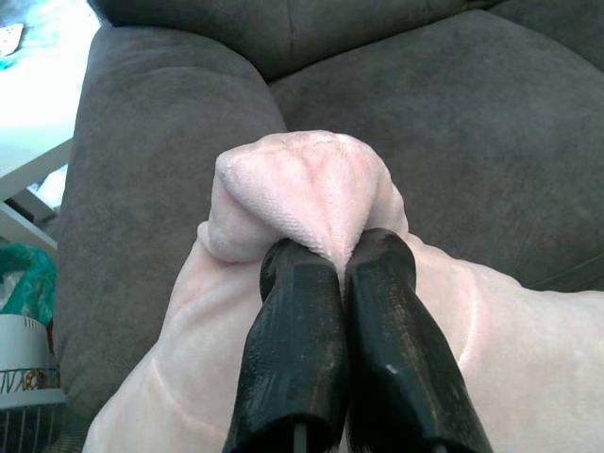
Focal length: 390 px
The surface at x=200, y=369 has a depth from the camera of 5 inches.
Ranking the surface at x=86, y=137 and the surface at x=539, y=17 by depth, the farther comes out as the surface at x=539, y=17.
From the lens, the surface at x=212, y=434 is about 5 inches away.
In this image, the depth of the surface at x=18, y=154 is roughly 32 inches.
